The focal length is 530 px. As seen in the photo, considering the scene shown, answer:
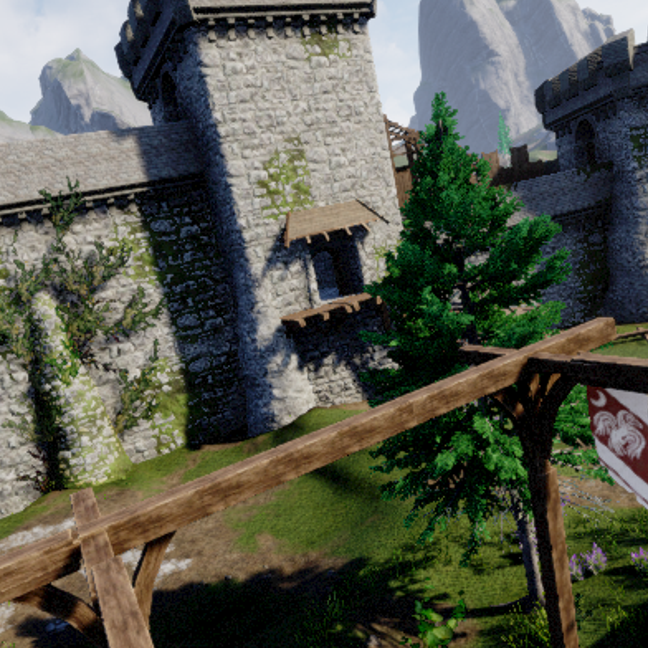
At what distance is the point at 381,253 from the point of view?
30.0 m

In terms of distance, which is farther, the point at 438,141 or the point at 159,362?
the point at 159,362

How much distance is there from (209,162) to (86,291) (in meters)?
8.78

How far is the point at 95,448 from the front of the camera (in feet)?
80.0

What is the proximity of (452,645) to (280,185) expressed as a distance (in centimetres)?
2123

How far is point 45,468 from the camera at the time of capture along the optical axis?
24314 mm

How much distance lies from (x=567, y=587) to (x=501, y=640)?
152 inches

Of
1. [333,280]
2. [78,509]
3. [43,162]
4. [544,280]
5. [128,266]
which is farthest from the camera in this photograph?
[333,280]

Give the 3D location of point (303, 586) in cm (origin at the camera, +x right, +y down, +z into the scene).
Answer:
(-64, 760, 1489)

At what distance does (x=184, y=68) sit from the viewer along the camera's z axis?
1024 inches

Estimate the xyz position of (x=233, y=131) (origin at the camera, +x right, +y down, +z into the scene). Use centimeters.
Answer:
(-439, -910, 2544)

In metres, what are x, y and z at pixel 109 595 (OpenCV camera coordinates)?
(-1.60, 2.03, 3.72)

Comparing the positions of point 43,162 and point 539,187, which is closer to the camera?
point 43,162

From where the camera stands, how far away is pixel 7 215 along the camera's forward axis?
76.0 ft

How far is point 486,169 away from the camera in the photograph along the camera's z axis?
34.6 feet

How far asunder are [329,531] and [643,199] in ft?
98.0

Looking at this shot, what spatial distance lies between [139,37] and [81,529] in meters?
29.5

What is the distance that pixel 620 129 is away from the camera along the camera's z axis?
34935 mm

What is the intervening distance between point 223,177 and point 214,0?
7558mm

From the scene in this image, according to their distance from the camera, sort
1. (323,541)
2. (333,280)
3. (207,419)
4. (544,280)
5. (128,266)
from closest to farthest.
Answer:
(544,280) → (323,541) → (128,266) → (207,419) → (333,280)

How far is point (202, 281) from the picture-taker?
27946 millimetres

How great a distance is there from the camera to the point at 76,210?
2474cm

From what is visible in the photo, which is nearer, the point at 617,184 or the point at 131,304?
the point at 131,304
